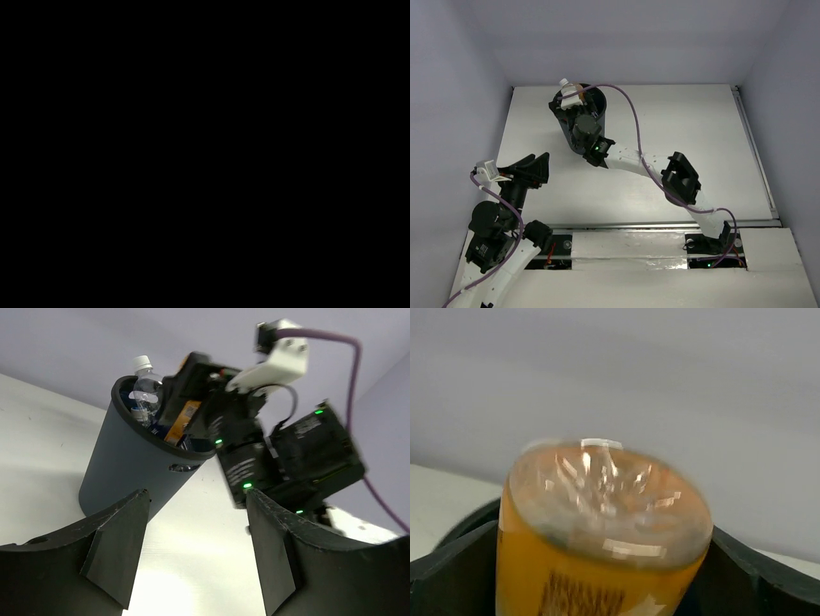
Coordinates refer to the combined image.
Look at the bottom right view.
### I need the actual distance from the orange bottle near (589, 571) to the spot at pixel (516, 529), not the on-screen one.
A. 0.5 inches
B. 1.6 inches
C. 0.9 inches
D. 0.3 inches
C. 0.9 inches

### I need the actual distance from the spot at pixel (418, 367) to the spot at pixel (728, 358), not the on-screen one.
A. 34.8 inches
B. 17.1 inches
B. 17.1 inches

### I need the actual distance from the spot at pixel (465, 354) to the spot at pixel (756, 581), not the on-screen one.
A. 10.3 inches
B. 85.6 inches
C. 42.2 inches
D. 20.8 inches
D. 20.8 inches

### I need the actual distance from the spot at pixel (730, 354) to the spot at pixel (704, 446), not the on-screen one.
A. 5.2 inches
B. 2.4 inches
A. 5.2 inches

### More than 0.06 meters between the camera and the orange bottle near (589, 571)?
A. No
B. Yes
B. Yes

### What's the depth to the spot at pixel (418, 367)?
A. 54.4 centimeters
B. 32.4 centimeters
A. 54.4 centimeters

